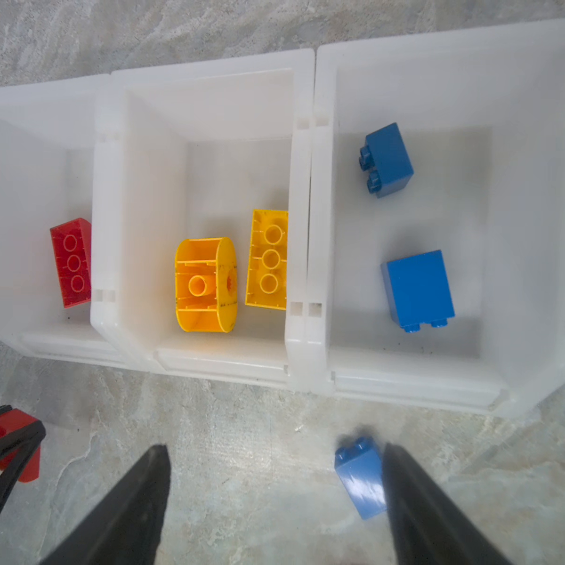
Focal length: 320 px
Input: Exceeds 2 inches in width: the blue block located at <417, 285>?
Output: no
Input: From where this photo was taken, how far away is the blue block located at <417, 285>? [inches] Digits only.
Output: 7.5
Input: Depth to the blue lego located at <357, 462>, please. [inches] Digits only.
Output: 8.6
